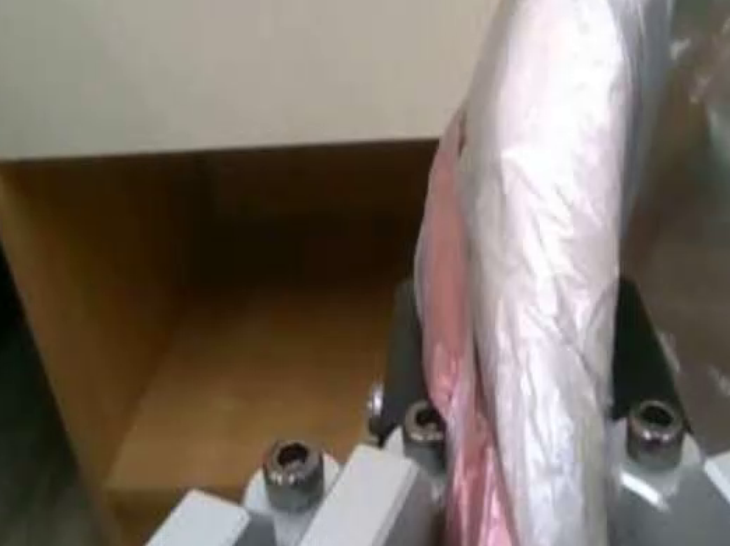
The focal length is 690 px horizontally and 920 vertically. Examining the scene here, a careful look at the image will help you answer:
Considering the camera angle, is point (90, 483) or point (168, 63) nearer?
point (168, 63)

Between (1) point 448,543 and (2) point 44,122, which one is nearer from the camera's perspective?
(1) point 448,543

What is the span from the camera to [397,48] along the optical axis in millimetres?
353

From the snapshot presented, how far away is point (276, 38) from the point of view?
0.359 metres

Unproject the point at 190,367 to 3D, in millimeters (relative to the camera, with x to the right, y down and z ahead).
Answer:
(-150, 61, 618)

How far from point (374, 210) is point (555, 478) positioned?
2.176 ft

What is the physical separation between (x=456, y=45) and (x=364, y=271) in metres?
0.351

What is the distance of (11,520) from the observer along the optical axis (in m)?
0.611

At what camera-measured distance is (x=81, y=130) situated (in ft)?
1.309

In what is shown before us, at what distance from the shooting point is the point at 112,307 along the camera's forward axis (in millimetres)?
548

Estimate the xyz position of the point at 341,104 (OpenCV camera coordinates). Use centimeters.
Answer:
(-1.2, -6.9, 37.0)

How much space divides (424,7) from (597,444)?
27.5 centimetres

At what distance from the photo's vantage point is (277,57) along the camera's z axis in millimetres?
364

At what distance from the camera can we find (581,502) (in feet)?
0.300

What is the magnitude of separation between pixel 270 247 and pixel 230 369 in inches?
5.58

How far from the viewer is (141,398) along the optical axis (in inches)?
23.42

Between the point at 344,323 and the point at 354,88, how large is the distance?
29.1 centimetres

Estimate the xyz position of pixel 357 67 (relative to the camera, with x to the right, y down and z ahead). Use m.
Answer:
(-0.004, -0.081, 0.361)

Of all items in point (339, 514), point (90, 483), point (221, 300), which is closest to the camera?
point (339, 514)

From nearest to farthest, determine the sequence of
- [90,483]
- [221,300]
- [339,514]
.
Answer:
[339,514] → [90,483] → [221,300]

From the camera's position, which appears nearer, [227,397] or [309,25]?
[309,25]

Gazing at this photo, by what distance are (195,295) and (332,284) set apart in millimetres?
134

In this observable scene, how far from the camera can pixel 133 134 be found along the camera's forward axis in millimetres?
396
